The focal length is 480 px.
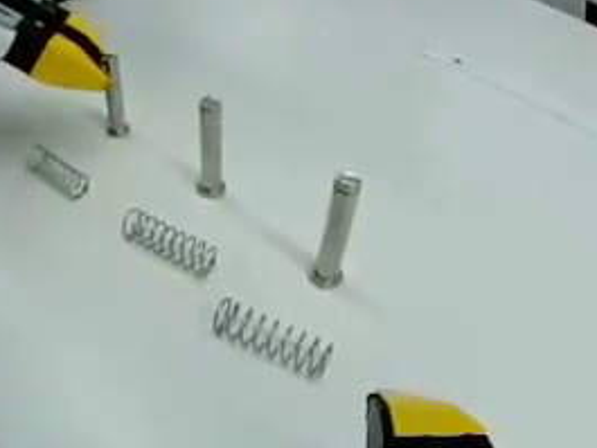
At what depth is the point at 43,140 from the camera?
29.8 centimetres

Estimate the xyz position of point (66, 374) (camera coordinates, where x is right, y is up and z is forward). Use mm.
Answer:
(-91, -64, 173)

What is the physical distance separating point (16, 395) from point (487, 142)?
0.356m

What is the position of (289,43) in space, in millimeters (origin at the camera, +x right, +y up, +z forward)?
(-3, 184, 471)

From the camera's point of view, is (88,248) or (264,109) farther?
(264,109)

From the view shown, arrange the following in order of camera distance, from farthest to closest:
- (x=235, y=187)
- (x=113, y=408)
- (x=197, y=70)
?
1. (x=197, y=70)
2. (x=235, y=187)
3. (x=113, y=408)

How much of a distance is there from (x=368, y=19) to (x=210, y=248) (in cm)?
45.4

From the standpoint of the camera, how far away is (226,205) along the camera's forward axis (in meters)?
0.267

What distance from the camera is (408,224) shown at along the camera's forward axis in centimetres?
27.4

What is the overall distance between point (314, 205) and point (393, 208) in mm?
48

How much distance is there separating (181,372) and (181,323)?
0.085 ft

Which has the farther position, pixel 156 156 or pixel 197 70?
pixel 197 70

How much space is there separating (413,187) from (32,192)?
23.8 cm

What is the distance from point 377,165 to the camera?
0.316m

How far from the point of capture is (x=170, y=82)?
1.249 feet

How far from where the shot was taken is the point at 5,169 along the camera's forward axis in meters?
0.267

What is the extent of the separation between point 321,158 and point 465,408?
18.4 cm

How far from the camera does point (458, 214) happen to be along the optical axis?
0.937 feet

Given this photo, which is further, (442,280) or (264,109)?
(264,109)

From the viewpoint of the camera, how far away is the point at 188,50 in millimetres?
439

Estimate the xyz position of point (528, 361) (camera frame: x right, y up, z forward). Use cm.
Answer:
(11.7, -6.6, 20.9)

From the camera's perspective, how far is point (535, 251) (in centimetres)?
26.9

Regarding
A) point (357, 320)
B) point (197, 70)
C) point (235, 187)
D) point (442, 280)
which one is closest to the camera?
point (357, 320)
